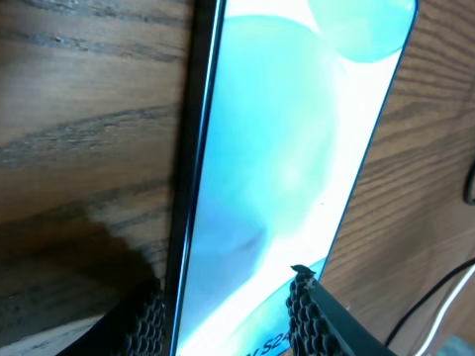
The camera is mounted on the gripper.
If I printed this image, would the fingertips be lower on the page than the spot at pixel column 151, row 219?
Yep.
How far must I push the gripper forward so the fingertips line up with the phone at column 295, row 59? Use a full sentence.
Moving straight along its axis, the tool tip reaches the level of the phone at column 295, row 59 after 1.6 cm.
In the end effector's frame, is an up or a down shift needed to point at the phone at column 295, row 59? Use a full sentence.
For pointing at the phone at column 295, row 59, the required vertical shift in gripper coordinates is up.
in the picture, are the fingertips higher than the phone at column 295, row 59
Nope.
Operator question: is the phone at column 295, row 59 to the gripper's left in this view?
Nope.
